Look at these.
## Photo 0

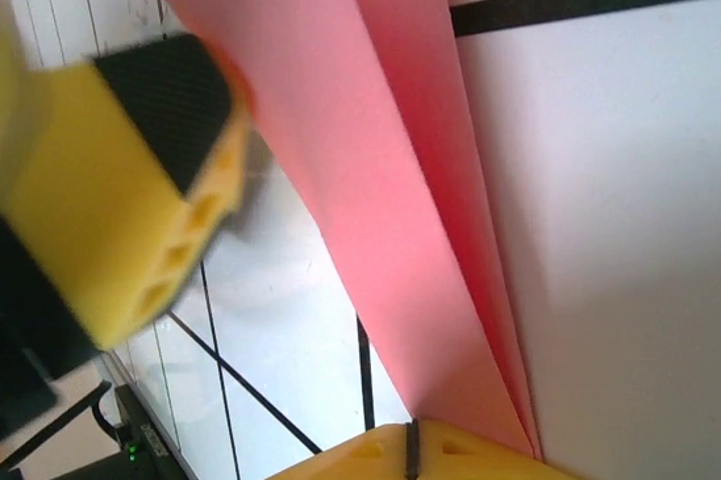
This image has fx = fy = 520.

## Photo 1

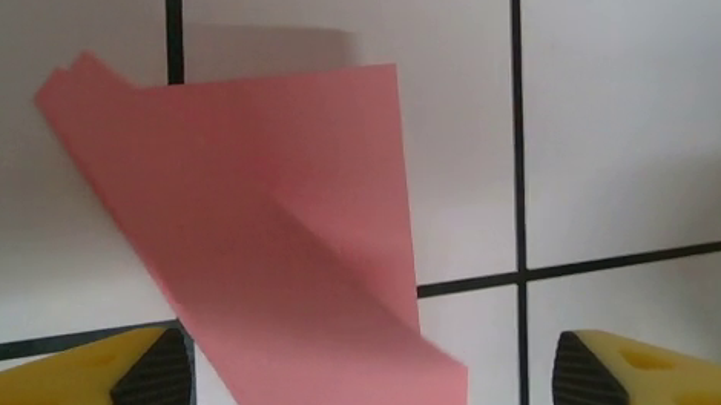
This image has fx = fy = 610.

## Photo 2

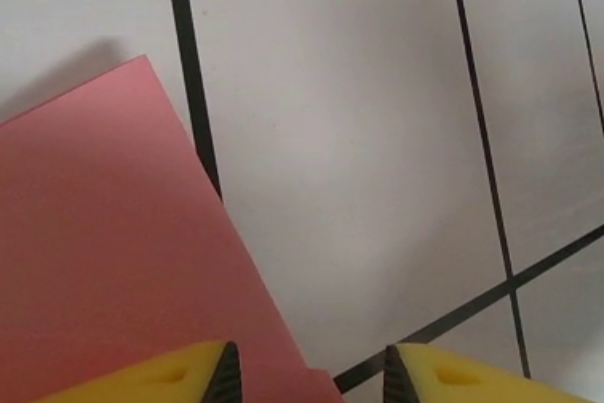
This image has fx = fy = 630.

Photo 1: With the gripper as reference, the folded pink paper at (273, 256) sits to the left.
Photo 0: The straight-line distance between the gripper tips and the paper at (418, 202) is 5 centimetres.
